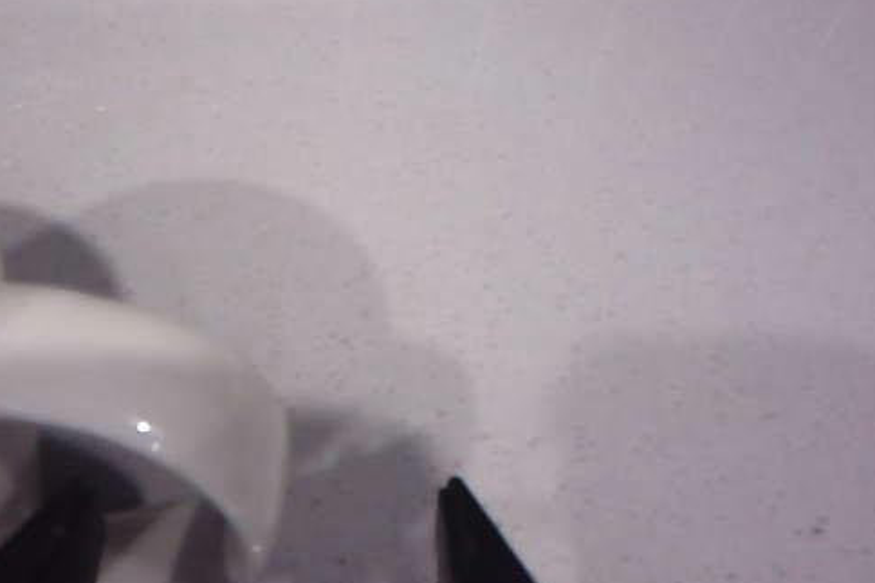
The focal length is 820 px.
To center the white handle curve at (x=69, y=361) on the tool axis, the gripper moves 23 millimeters left and 17 millimeters up.
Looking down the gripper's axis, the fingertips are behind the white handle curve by 6 millimeters.
